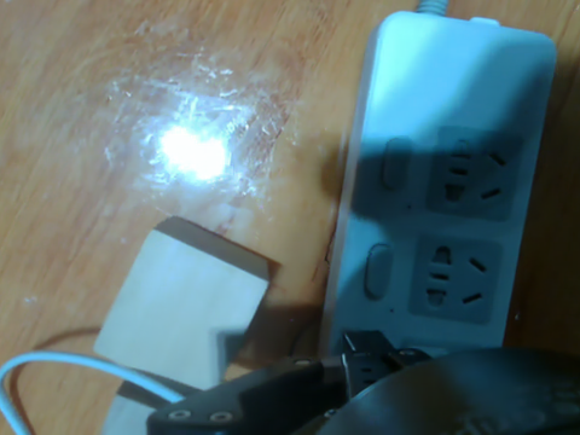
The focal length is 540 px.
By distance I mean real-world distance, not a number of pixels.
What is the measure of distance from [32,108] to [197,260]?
109 mm

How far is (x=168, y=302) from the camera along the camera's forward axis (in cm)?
19.8

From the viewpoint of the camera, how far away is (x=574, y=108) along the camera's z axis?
0.250 m

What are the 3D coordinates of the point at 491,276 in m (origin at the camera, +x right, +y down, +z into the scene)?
(0.077, 0.022, 0.212)

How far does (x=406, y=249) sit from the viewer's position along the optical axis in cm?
21.1

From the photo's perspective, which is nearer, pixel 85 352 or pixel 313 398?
pixel 313 398

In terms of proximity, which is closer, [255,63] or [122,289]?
[122,289]

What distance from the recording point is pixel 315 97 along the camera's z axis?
24.4cm

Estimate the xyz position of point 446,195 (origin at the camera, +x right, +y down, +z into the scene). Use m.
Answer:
(0.059, -0.008, 0.209)

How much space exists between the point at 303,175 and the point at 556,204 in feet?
0.379

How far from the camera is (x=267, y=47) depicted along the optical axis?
0.241 metres

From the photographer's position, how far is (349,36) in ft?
0.795

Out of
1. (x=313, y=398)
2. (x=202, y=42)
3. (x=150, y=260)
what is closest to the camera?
(x=313, y=398)

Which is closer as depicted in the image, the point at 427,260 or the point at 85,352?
the point at 427,260

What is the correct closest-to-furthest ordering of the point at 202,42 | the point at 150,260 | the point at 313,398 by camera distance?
the point at 313,398
the point at 150,260
the point at 202,42

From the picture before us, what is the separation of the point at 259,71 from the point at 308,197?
0.060 metres

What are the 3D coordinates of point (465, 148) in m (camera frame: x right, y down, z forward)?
(0.065, -0.026, 0.204)

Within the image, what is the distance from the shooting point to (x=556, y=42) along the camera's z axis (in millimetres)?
247

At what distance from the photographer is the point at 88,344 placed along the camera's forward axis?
0.247 metres

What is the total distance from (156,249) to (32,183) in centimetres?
8.4

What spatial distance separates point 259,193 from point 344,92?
0.194 ft

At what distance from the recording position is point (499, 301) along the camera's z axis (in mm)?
212

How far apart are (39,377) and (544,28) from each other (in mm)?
276
